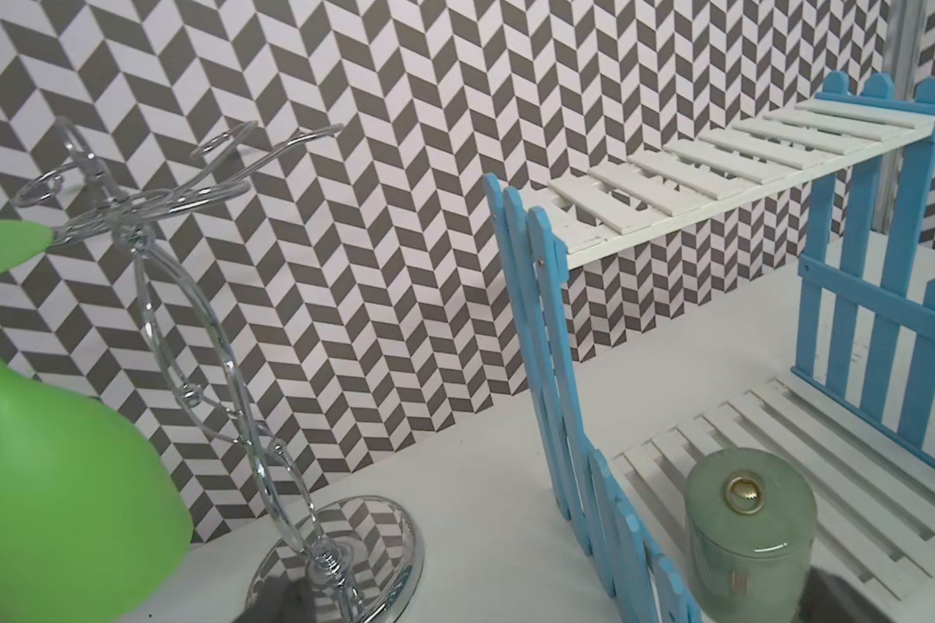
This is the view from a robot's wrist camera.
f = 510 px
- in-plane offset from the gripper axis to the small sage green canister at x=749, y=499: 5 inches to the right, 7 inches down
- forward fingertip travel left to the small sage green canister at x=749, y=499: 7 inches
